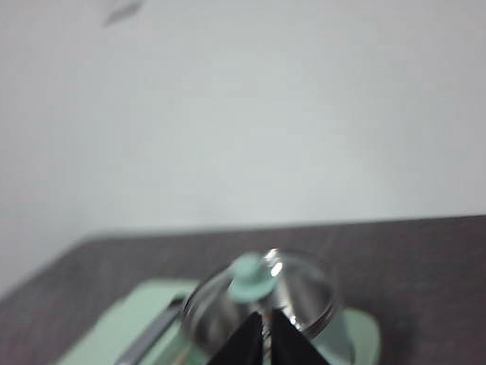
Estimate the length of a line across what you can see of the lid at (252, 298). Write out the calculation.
True span ~ 15.4 cm
Edge pixels: (183, 310), (332, 286)
Span in the image = sqrt((332 - 183)**2 + (310 - 286)**2) = 151 px
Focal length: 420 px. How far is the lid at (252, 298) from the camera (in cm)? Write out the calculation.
Depth = focal length * true span / span in the image = 420 * 15.4 / 151 = 42.8 cm
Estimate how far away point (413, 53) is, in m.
0.615
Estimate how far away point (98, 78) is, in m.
0.855
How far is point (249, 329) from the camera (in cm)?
10.6
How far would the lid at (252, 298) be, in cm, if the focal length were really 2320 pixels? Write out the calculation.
Depth = focal length * true span / span in the image = 2320 * 15.4 / 151 = 236.6 cm
